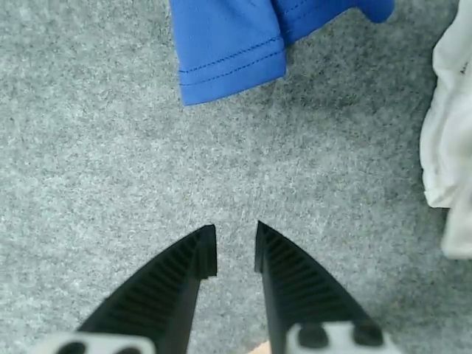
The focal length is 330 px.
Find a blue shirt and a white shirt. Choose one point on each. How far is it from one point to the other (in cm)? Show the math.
Blue shirt: at (229, 37), depth ≈ 15.8 cm
White shirt: at (450, 147), depth ≈ 17.6 cm
Gap in the image plane ≈ 12.6 cm
Depth gap = 17.6 − 15.8 = 1.8 cm
Straight-line distance = √(gap in the image plane² + depth gap²) = √(12.6² + 1.8²) = 12.7 cm
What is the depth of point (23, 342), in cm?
24.2
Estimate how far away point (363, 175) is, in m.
0.20
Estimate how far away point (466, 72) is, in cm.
16.3
